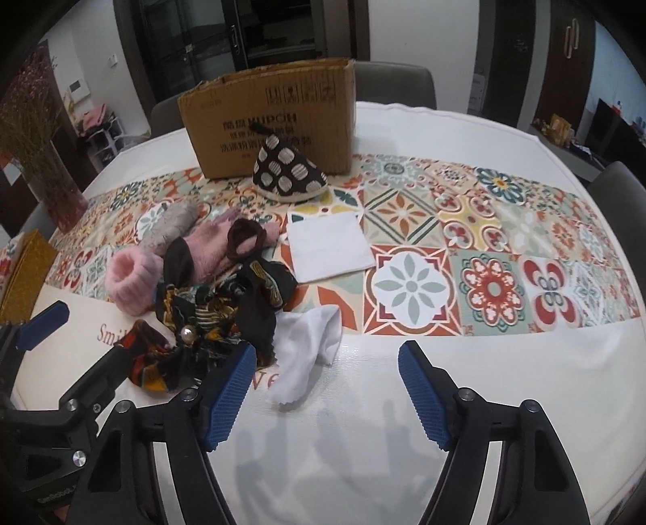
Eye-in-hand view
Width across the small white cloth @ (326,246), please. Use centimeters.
Edge to edge, the small white cloth @ (326,246) spans 7.6 cm.
